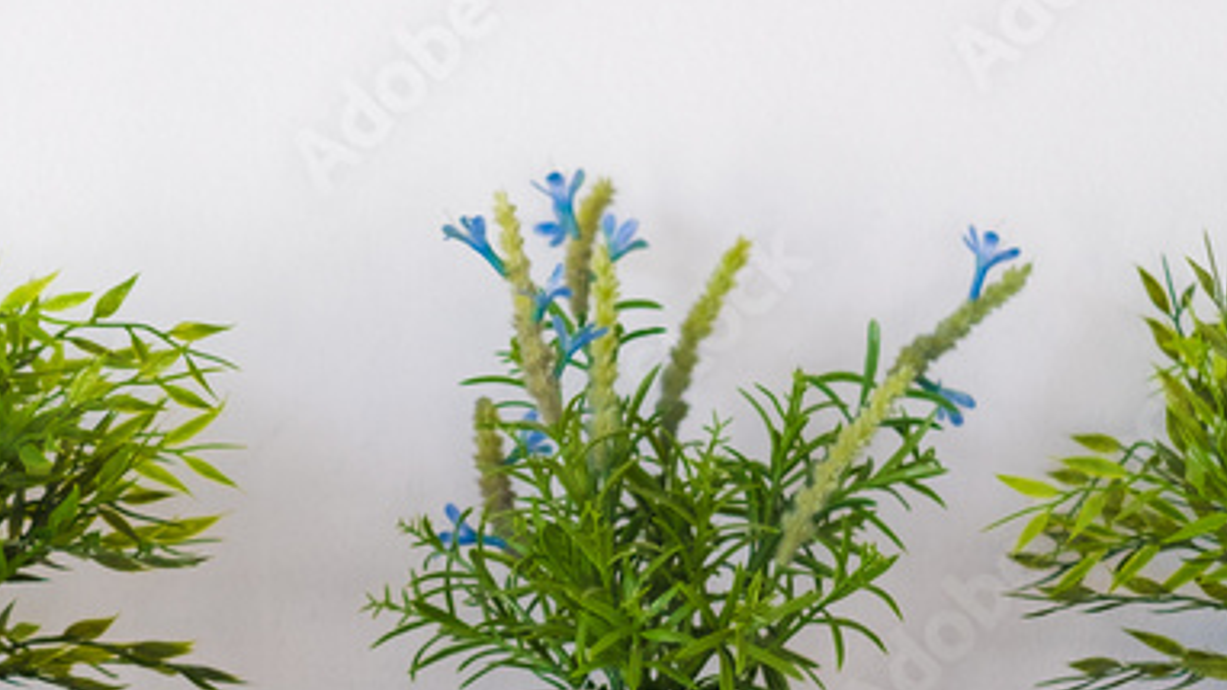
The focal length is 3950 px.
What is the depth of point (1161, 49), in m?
1.310
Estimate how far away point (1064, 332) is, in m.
1.295
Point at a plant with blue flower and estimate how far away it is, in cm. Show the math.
Location: (666, 489)
Opposite edges: (370, 604), (968, 405)
Span in pixels = sqrt((968 - 370)^2 + (604 - 405)^2) = 630 px
Actual span ≈ 19.4 cm
Depth = focal length * actual span / span in pixels = 3950 * 19.4 / 630 = 121.6 cm
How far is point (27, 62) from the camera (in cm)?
130.3
